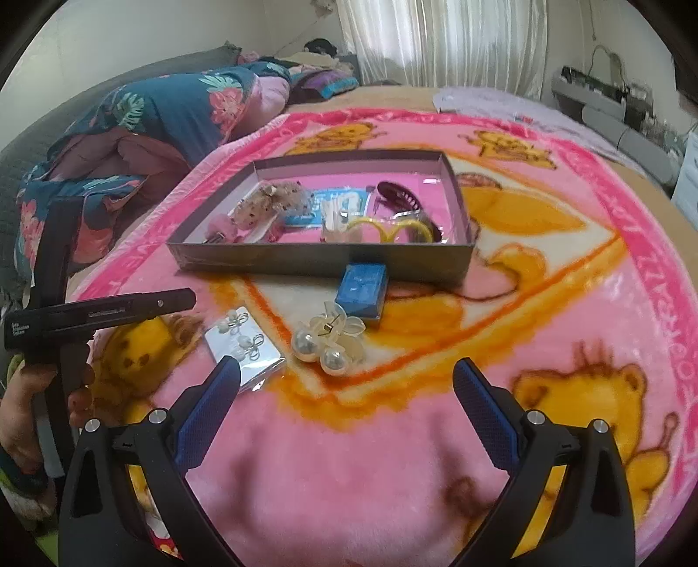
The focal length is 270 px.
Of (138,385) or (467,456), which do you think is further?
(138,385)

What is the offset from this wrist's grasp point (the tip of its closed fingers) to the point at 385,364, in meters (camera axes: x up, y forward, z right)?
(-0.013, 0.035, 0.024)

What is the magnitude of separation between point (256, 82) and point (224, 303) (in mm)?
723

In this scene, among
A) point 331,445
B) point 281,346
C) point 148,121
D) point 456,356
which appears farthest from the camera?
point 148,121

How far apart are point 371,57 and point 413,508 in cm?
293.8

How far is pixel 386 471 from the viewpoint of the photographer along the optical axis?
11.7 centimetres

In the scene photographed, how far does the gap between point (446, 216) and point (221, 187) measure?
0.983 feet

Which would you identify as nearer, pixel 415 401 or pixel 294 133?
pixel 415 401

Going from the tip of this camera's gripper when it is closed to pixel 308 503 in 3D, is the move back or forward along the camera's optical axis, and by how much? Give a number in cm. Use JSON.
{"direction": "back", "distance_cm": 2.1}

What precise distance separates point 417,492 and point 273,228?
25.4 centimetres

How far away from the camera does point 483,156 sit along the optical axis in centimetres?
38.8

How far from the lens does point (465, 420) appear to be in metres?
0.129

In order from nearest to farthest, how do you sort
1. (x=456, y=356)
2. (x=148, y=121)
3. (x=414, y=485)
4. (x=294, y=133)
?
(x=414, y=485)
(x=456, y=356)
(x=148, y=121)
(x=294, y=133)

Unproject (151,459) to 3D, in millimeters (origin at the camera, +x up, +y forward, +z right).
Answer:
(-46, 45, -52)

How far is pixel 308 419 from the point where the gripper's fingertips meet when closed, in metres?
0.049

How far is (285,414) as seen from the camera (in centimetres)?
14.5

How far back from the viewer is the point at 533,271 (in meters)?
0.201

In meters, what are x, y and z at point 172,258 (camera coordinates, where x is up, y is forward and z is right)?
(0.037, 0.297, -0.229)

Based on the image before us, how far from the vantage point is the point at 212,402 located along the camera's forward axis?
0.273 ft

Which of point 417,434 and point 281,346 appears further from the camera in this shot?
point 281,346

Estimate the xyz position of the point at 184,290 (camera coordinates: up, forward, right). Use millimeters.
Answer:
(-3, 193, -134)

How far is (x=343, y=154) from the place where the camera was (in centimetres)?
36.3

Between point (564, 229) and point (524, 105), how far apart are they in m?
1.190

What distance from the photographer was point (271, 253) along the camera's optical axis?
0.216 meters

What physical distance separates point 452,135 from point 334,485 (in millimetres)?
603

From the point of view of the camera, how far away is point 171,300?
17.6 centimetres

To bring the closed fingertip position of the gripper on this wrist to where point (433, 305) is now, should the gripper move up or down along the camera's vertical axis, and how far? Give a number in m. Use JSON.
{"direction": "up", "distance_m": 0.022}
